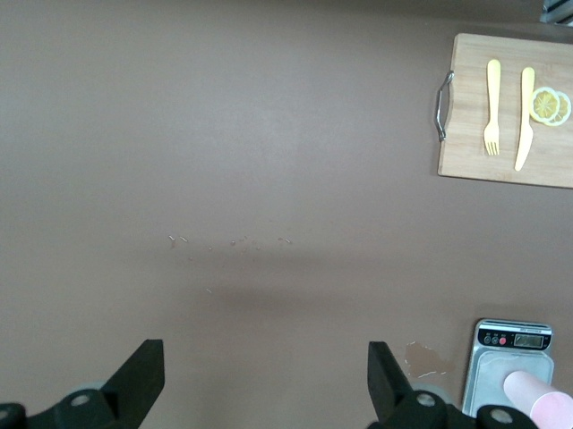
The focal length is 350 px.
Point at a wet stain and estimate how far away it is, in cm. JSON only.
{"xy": [424, 362], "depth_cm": 65.3}
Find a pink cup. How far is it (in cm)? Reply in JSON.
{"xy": [548, 406], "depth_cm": 52.5}
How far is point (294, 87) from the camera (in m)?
0.59
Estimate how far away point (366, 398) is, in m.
0.66
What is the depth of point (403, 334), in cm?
64.5
